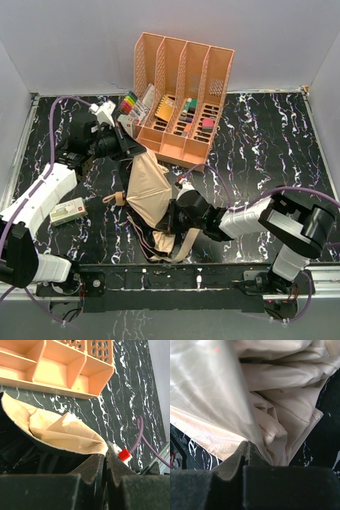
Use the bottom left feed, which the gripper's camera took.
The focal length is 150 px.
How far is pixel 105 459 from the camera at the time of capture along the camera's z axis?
10.1cm

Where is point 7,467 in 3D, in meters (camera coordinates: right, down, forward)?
(-0.124, 0.069, 0.265)

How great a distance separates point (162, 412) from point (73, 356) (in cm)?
58.3

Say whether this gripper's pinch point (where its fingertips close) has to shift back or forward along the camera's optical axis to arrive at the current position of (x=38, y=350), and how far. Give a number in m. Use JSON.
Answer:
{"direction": "forward", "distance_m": 0.103}

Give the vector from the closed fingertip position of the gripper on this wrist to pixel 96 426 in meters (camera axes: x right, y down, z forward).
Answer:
(0.015, -0.015, 0.276)

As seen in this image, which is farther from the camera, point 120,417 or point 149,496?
point 120,417

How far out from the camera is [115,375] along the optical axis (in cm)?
48.6

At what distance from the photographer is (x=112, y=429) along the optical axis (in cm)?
46.7

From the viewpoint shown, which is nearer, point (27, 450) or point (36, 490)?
point (36, 490)

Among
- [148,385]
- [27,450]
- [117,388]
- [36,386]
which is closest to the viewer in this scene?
[27,450]

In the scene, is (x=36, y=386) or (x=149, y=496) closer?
(x=149, y=496)

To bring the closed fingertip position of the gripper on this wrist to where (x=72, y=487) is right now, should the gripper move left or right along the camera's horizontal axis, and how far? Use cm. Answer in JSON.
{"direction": "left", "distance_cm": 2.2}

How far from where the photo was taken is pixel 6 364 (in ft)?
0.883

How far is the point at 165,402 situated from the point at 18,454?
682 millimetres

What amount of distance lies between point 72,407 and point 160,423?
20.19 inches

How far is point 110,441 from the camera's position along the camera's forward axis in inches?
17.86

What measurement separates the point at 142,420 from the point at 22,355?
47.5cm

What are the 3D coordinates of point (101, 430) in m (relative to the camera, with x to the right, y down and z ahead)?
(0.049, 0.015, 0.436)

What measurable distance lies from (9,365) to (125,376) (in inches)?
14.55

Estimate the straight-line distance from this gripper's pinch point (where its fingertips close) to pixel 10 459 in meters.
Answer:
0.185

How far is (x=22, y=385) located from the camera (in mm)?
284

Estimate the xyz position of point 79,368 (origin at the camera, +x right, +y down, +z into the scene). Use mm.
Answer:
(-10, -110, 305)

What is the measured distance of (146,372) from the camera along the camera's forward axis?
626 millimetres

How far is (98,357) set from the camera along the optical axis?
370mm

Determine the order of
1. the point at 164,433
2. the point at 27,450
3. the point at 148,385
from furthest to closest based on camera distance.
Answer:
the point at 164,433 → the point at 148,385 → the point at 27,450

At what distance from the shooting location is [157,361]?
2.183 feet

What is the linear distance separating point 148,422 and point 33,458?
50.4 centimetres
